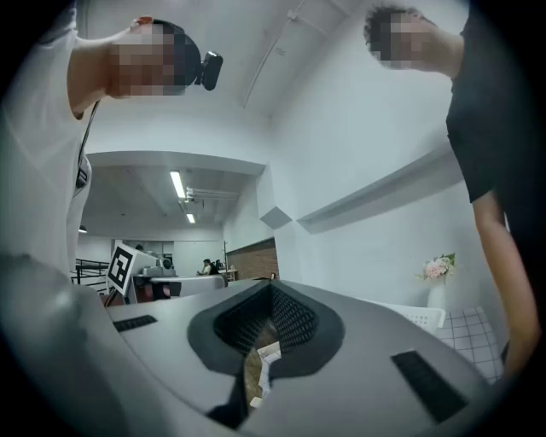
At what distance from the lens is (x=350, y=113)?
67.3cm

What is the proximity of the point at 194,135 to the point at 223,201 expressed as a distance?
3.217 metres

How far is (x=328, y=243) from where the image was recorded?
3.499 ft

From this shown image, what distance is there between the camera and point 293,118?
126.8 centimetres

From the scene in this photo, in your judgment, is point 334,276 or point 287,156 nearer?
point 334,276

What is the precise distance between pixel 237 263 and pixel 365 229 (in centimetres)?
393.4

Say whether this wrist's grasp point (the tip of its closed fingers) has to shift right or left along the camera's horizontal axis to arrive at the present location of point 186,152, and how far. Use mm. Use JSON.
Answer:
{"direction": "left", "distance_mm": 833}

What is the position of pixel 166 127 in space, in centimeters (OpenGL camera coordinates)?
(-116.3, 98.5, -101.6)

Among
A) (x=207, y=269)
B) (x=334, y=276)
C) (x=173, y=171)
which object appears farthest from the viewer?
(x=207, y=269)

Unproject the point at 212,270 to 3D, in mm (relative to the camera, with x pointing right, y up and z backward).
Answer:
(-2167, -1999, -4283)

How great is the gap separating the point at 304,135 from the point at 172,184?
3751 millimetres

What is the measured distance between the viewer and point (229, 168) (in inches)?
55.35

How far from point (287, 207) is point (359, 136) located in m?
0.847

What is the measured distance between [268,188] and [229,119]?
43.18 inches

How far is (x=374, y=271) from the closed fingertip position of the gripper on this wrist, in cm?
96.5

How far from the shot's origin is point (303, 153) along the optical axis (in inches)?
44.74

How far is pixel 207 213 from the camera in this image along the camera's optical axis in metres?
5.180

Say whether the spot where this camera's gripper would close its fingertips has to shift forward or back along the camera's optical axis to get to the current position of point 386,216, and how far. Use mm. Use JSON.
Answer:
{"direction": "forward", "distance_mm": 547}

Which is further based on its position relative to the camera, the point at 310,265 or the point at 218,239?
the point at 218,239

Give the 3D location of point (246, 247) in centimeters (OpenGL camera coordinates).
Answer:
(-63.7, -75.5, -309.5)

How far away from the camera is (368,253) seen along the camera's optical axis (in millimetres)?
750

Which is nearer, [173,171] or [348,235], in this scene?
[348,235]

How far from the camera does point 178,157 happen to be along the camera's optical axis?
3.538 ft

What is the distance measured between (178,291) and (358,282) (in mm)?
1079

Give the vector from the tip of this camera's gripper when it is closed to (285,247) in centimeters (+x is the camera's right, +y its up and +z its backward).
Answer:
(15.0, -27.4, -124.4)

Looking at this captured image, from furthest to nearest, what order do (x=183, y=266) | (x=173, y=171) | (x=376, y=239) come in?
(x=183, y=266) > (x=173, y=171) > (x=376, y=239)

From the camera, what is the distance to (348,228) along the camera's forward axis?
35.58 inches
